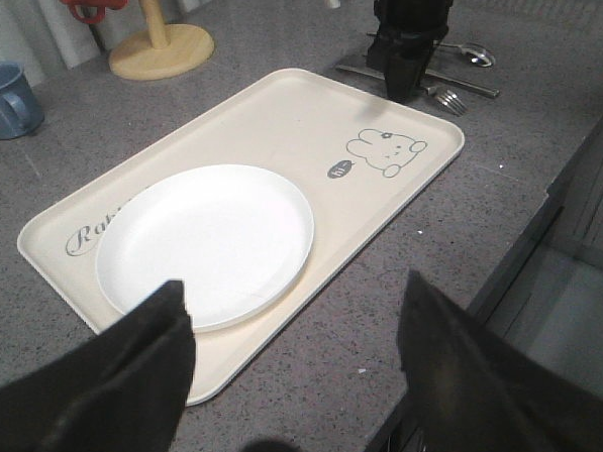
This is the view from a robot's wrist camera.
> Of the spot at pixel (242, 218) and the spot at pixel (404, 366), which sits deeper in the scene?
The spot at pixel (242, 218)
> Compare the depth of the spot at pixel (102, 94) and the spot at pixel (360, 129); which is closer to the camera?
The spot at pixel (360, 129)
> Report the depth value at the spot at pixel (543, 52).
Approx. 60.4 cm
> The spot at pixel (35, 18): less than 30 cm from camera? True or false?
False
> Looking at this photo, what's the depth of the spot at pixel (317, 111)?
Approx. 57.0 cm
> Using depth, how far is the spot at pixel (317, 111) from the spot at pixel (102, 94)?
Approx. 30.0 cm
